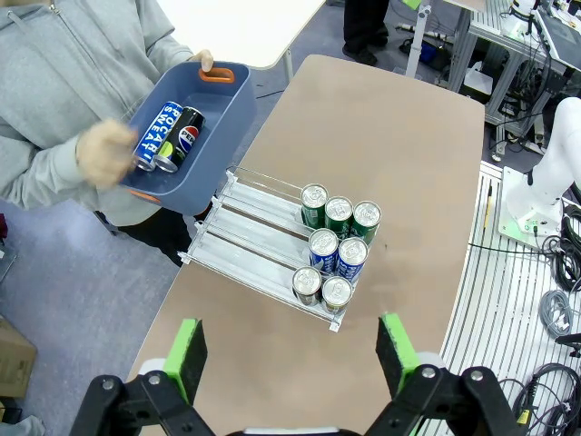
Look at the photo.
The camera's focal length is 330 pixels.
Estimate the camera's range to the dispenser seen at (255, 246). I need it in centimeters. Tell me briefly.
Roughly 72.0 cm.
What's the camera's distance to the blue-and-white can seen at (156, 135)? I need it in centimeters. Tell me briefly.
About 55.0 cm.
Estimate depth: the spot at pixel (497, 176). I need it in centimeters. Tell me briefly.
Approximately 90.8 cm.
